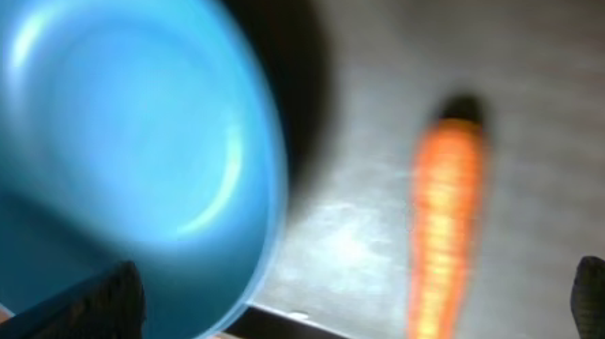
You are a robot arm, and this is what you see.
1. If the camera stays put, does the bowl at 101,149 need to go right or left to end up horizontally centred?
right
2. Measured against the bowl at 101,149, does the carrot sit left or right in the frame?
right
